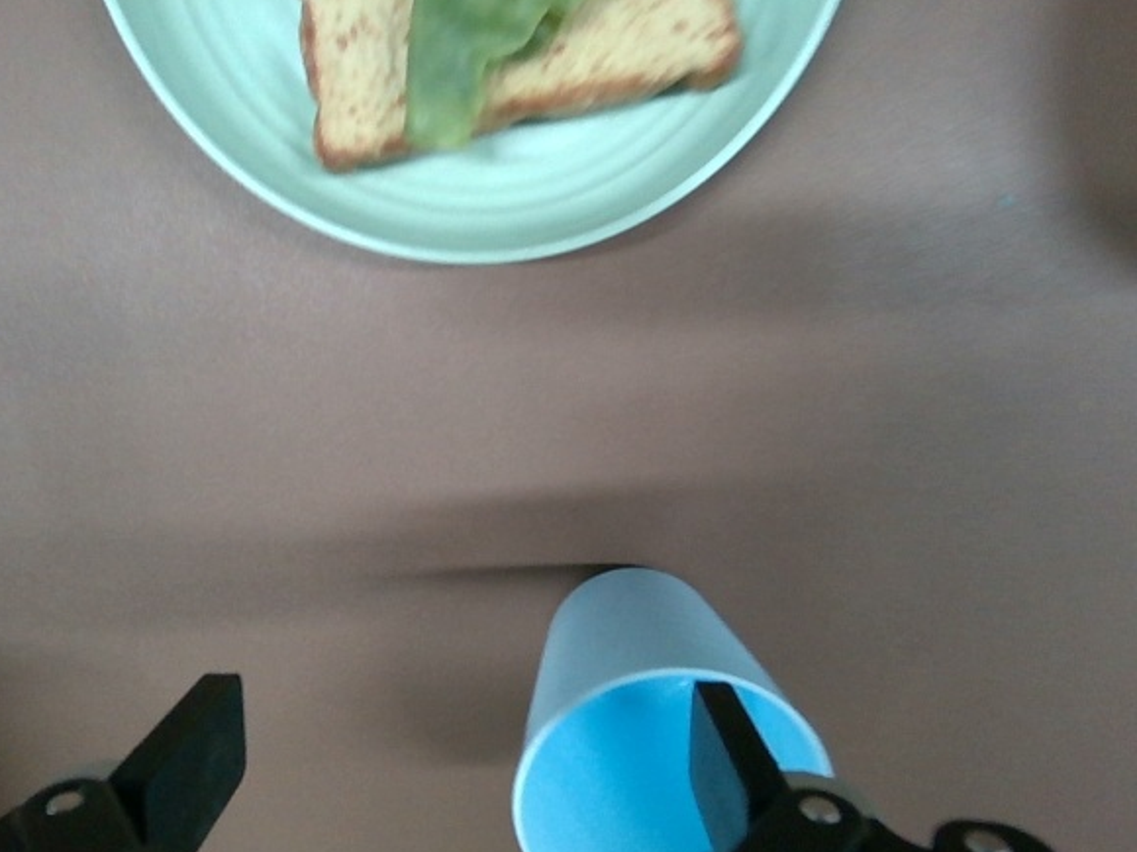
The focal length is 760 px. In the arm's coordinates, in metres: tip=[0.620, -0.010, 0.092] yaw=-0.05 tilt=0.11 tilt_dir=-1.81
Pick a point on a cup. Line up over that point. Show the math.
Cup: pixel (608, 817)
Spot straight below the gripper: (491, 562)
Error right in the image ≈ 0.035 m
Error up in the image ≈ -0.056 m
Image right, in the arm's axes = (cos(yaw), sin(yaw)) = (cos(-0.05), sin(-0.05)) = (0.999, -0.050)
Image up, in the arm's axes = (-sin(yaw), cos(yaw)) = (0.050, 0.999)
Move = error right × image right + error up × image up = 0.035 × (0.999, -0.050) + (-0.056) × (0.050, 0.999) = (0.032, -0.058) m
New position = tip + move = (0.620, -0.010) + (0.032, -0.058) = (0.652, -0.068) m
Length of the move = √(0.032² + (-0.058)²) = 0.066 m
Lined up before the move (within 0.02 m)? 0.066 ≥ 0.02, so no
